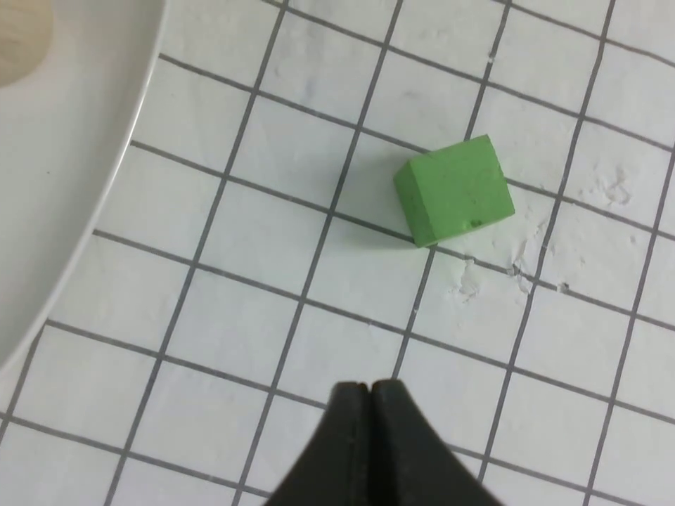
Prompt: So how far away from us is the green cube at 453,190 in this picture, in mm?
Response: ~253 mm

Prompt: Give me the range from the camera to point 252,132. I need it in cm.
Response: ~28.5 cm

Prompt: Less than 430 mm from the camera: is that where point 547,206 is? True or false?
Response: true

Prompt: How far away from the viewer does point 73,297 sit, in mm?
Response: ~267 mm

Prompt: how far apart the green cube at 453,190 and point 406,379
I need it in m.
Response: ~0.086 m

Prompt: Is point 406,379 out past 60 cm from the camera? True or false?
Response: false

